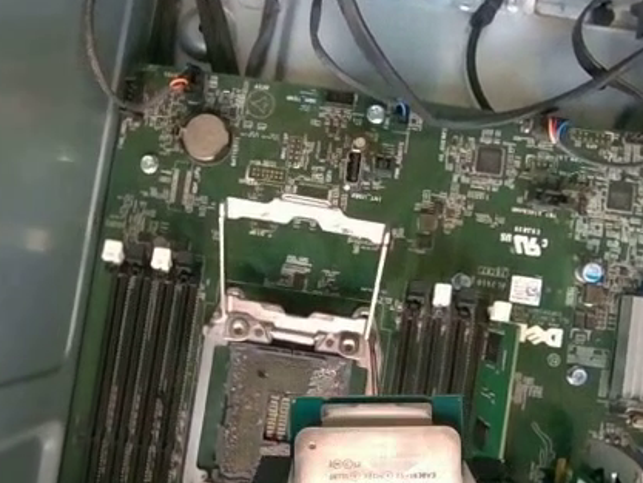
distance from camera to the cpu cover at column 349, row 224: 0.264m
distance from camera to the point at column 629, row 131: 0.272m
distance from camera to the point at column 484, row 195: 0.262m
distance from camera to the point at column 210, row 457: 0.259m
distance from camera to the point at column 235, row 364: 0.258m
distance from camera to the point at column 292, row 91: 0.269m
